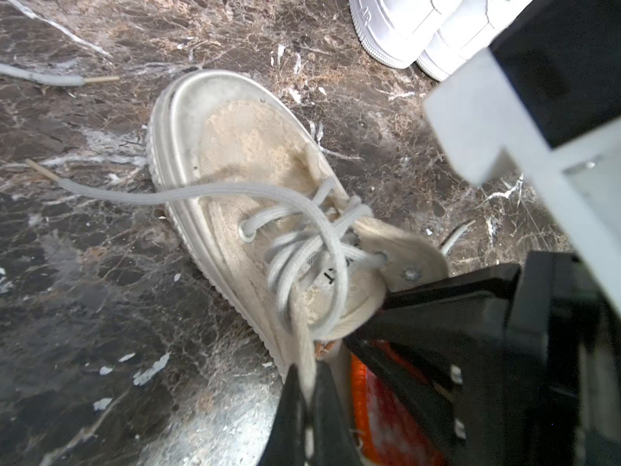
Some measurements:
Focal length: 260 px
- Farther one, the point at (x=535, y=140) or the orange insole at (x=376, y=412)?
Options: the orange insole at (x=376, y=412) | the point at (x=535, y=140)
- the orange insole at (x=376, y=412)
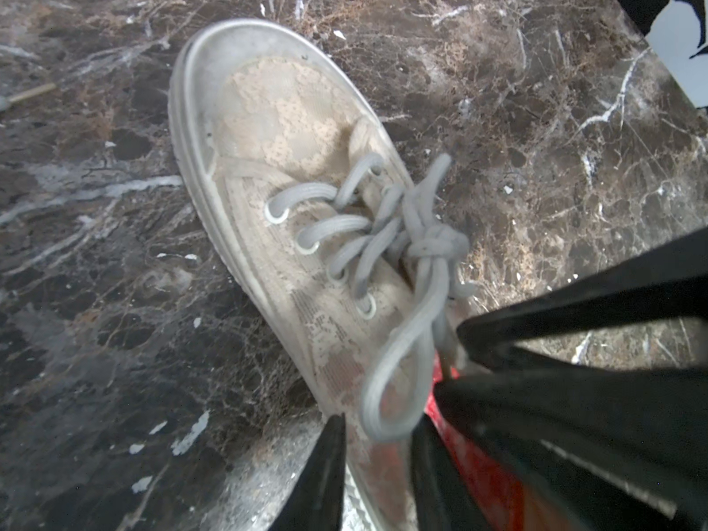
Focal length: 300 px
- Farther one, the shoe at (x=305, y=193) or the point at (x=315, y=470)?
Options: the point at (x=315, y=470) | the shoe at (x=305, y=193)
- the shoe at (x=305, y=193)
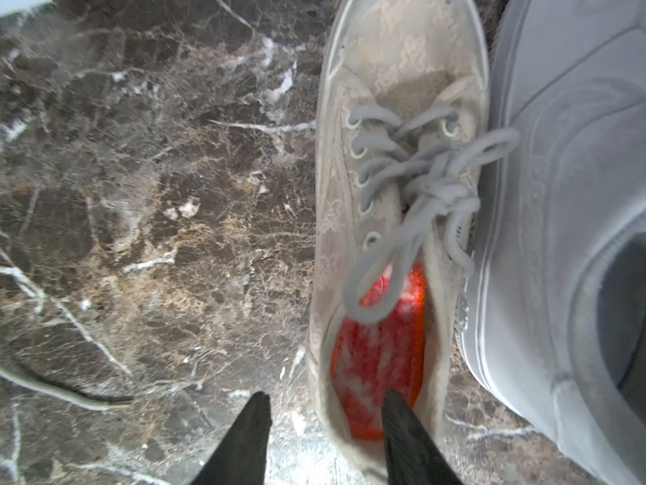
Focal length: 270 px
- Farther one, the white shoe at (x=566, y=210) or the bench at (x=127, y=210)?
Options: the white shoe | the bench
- the bench
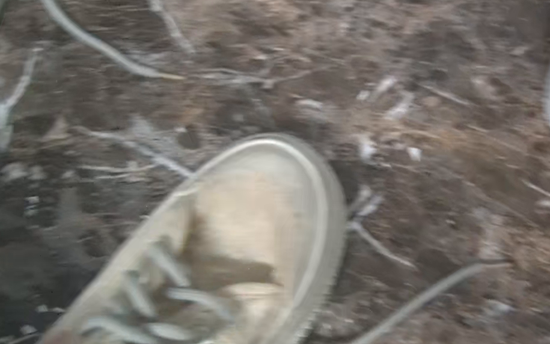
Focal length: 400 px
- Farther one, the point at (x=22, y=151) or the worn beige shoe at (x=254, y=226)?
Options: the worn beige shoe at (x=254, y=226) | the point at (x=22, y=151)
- the point at (x=22, y=151)
